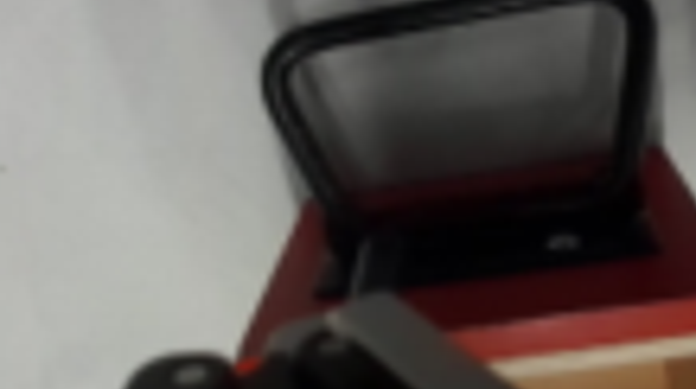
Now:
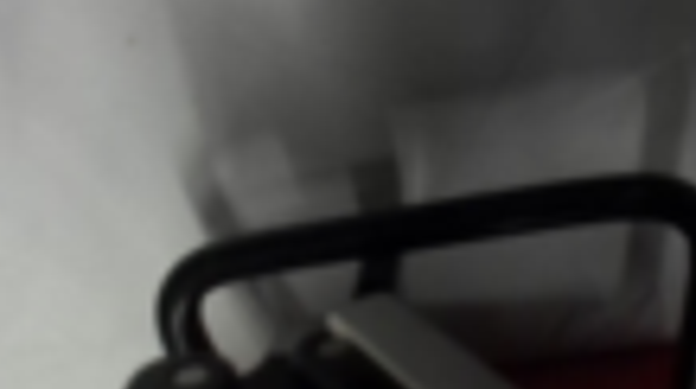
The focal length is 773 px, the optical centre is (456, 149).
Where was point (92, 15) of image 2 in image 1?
out of view
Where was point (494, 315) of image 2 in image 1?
[488, 122]
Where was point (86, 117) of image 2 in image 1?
out of view
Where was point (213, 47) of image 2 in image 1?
out of view
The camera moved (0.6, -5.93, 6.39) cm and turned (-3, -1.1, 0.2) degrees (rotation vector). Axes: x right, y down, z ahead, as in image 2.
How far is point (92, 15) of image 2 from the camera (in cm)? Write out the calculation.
Same point in image 1: out of view, so can't triangulate
Depth by eye ~ 14.4 cm
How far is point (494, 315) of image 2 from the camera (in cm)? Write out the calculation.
Same point in image 1: (488, 122)
Lens distortion: small
With the camera's turn undone = (488, 122) rotated by (3, 1.1, -0.2) degrees = (503, 81)
Shift in y = 81 - 315 = -234 px
Pixels from centre = 81 - 149 = -68 px
Depth = (focal length * move down - pixels from centre * move ahead) / shift = (773 * (-5.93) - (-68) * 6.39) / (-234) = (-4583.89 - (-434.52)) / (-234) = -4149.37 / (-234) = 17.7 cm
